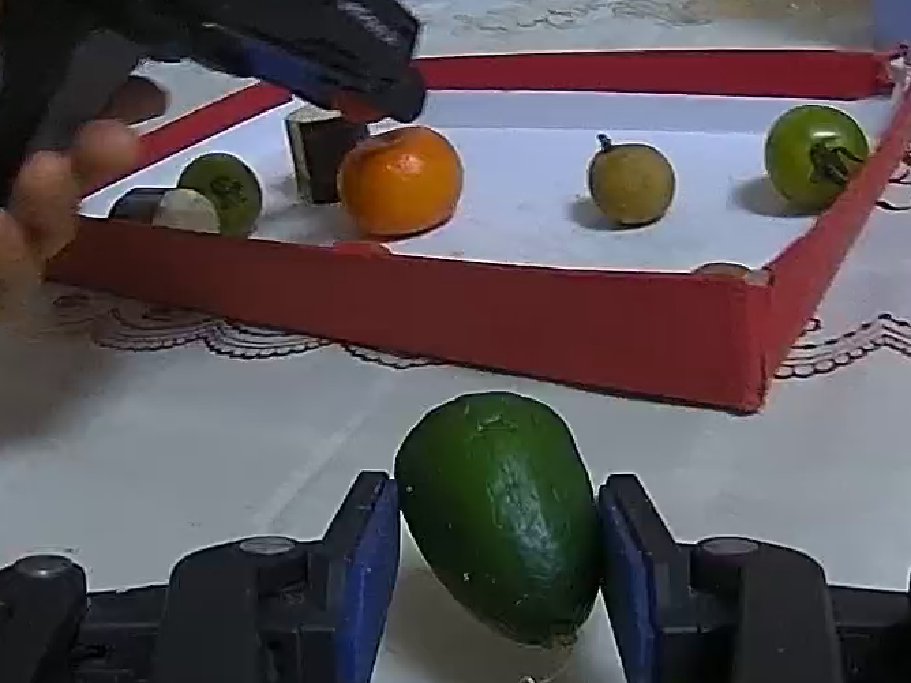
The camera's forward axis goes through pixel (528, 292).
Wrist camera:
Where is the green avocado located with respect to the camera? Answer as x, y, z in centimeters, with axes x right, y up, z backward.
(0.0, -3.0, -13.2)

